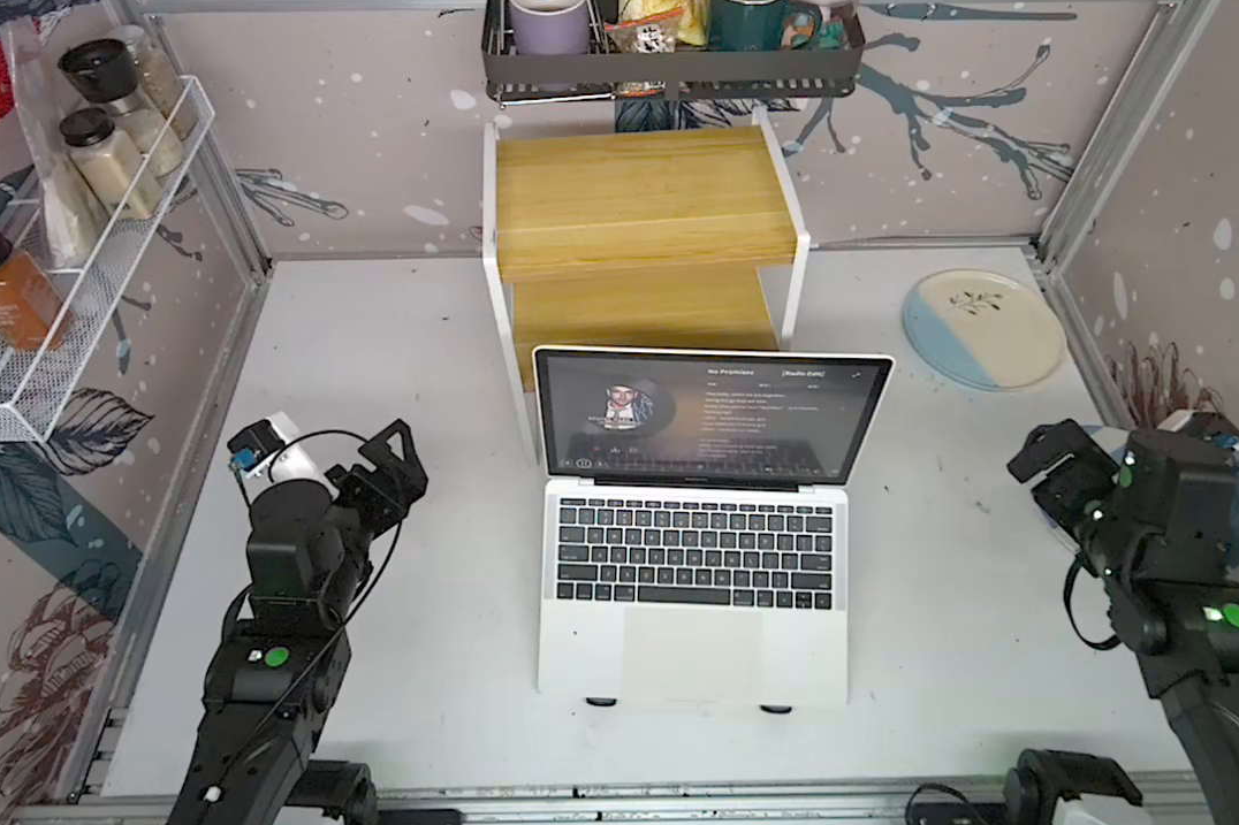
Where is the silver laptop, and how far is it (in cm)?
(694, 505), 84.1 cm
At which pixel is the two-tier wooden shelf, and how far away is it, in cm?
(595, 236), 78.5 cm
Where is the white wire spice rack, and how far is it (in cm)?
(16, 343), 67.0 cm
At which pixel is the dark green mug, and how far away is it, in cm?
(747, 2), 81.2 cm
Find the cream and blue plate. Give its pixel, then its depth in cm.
(979, 328), 113.6 cm
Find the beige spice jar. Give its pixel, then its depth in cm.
(116, 174), 78.4 cm
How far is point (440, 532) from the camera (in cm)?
96.5
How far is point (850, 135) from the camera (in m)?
1.179
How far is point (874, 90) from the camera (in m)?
1.114
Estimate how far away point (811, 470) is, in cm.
89.3
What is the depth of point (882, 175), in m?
1.229
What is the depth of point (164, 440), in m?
1.024
